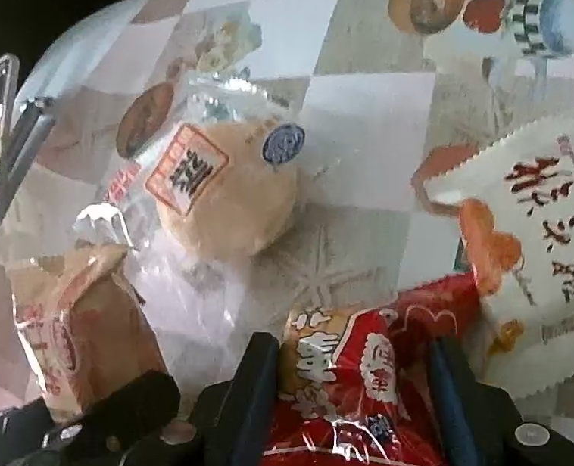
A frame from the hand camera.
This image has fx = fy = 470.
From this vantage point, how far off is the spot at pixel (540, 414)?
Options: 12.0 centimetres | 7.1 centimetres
12.0 centimetres
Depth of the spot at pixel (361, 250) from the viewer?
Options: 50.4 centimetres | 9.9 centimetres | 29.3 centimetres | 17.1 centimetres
17.1 centimetres
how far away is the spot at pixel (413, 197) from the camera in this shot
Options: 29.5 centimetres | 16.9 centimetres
16.9 centimetres
